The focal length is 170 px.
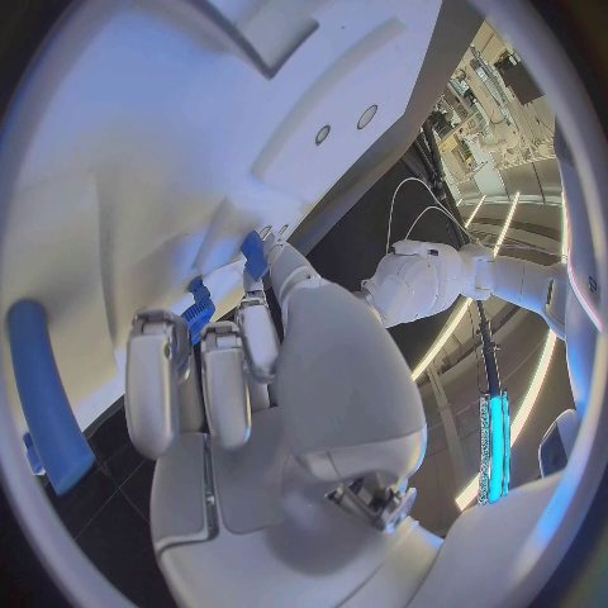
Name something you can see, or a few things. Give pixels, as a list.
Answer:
- long blue bar (48,392)

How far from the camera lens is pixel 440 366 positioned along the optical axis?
2.62 meters

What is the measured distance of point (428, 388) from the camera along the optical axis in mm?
2434

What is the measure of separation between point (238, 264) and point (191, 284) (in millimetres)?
66

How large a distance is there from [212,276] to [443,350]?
3.90m

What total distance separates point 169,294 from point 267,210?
0.09m

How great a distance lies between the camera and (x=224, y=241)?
11.3cm

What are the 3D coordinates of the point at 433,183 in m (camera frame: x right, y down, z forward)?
(0.513, -0.366, 0.466)

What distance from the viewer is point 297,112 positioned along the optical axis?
0.06 meters

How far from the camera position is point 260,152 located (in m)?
0.07

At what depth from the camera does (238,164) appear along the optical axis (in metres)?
0.07

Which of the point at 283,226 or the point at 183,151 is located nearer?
the point at 183,151

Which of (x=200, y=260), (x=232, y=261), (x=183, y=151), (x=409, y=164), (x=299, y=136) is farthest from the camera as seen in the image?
(x=409, y=164)

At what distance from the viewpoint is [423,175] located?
490 mm

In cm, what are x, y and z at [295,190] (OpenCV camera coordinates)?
(-0.2, -7.5, 13.1)

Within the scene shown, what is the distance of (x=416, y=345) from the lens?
3.575 ft

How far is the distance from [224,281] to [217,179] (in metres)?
0.14

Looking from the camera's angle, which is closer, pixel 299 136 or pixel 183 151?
pixel 183 151
